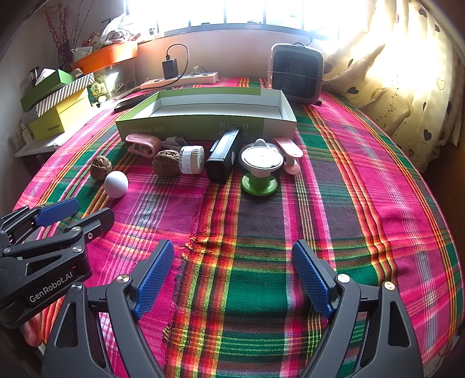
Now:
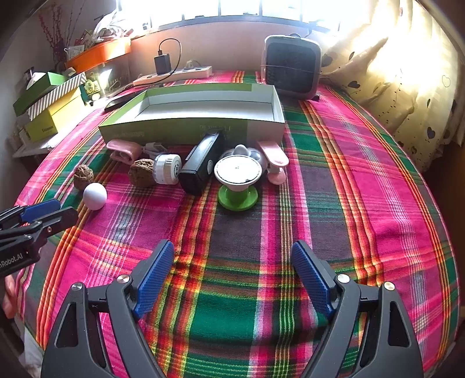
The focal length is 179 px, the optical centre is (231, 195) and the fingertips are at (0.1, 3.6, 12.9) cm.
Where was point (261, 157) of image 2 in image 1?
[278, 151]
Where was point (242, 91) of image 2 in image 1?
[251, 95]
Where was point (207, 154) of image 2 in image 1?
[231, 146]
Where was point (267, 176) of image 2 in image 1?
[283, 167]
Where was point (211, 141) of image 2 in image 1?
[232, 135]
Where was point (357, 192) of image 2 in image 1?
[362, 183]
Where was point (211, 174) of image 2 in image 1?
[233, 165]
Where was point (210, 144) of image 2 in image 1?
[232, 137]
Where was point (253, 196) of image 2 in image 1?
[273, 184]
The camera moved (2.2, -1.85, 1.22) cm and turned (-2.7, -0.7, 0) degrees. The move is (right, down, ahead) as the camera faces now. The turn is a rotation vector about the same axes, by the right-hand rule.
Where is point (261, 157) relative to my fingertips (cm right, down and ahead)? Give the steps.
In image 1: (278, 151)
Lens distortion: too large to triangulate
Estimated depth ≈ 15.3 cm
Right of the camera = (x − centre x) × depth / focal length = (261 − 231) × 15.3 / 179 = 2.6 cm
Down from the camera = (y − centre y) × depth / focal length = (157 − 195) × 15.3 / 179 = -3.2 cm
Offset = (right, down, depth) − fingertips = (2.6, -3.2, 15.3) − (0.1, 3.6, 12.9) = (2.5, -6.8, 2.4) cm
Would closing now pinch that exact spot? no
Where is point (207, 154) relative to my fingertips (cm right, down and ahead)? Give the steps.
In image 1: (231, 146)
Lens distortion: small
Without the rotation = (231, 146) rotated by (2.7, 0.7, 0) degrees = (233, 137)
Disparity in x = 233 − 207 = 26 px
Pixels from centre = 233 − 231 = 2 px
Depth = (focal length × move right − pixels from centre × move ahead) / disparity = (179 × 2.2 − 2 × 1.22) / 26 = (393.8 − 2.44) / 26 = 391.36 / 26 = 15.1 cm
Right of the camera = (x − centre x) × depth / focal length = (207 − 231) × 15.1 / 179 = -2.0 cm
Down from the camera = (y − centre y) × depth / focal length = (154 − 195) × 15.1 / 179 = -3.5 cm
Offset = (right, down, depth) − fingertips = (-2.0, -3.5, 15.1) − (0.1, 3.6, 12.9) = (-2.1, -7.1, 2.2) cm
Would closing now pinch that exact spot? no
